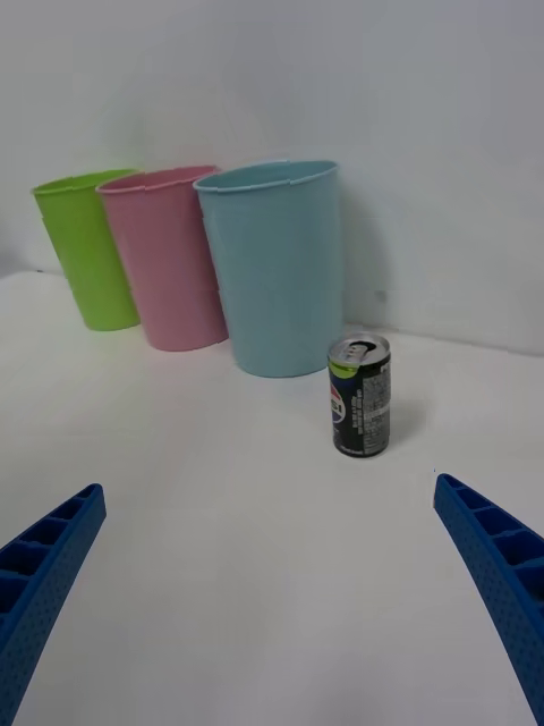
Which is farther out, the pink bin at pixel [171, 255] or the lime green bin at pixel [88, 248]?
lime green bin

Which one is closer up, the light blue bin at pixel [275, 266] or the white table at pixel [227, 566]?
white table

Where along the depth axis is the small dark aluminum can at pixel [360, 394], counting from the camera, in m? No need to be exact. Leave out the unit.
0.36

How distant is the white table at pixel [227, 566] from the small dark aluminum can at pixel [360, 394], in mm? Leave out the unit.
168

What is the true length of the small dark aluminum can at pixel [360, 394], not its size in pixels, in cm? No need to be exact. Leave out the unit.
11

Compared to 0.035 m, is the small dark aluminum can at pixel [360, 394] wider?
yes

